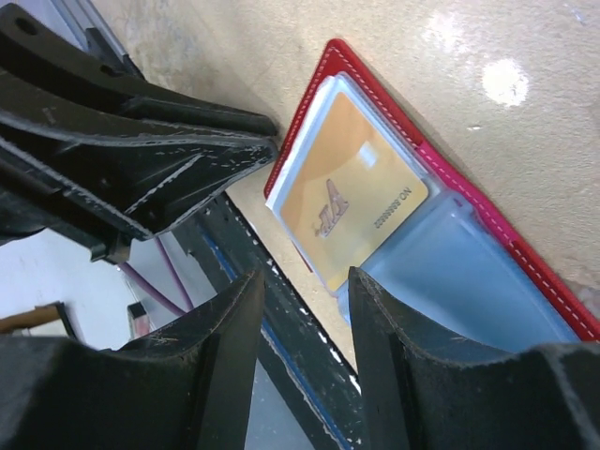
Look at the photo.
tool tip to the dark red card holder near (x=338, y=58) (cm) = 8.7
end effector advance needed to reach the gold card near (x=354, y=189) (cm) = 3.0
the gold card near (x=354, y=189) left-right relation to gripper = right
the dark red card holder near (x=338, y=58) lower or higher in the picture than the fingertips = higher
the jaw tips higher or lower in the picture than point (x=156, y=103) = lower
